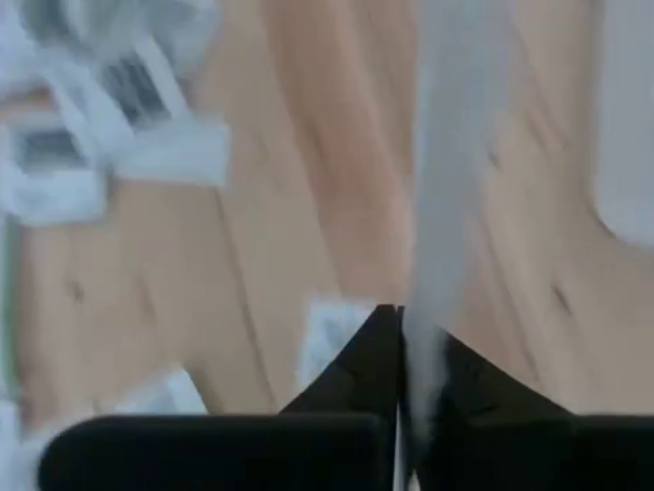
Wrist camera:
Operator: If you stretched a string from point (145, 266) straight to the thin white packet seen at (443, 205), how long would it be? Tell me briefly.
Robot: It's about 14.9 cm.
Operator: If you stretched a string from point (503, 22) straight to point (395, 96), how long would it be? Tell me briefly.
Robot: It's about 7.4 cm.
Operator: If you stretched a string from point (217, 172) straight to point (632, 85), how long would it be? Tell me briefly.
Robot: It's about 21.9 cm.
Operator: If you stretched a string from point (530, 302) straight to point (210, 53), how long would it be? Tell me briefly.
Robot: It's about 20.6 cm.
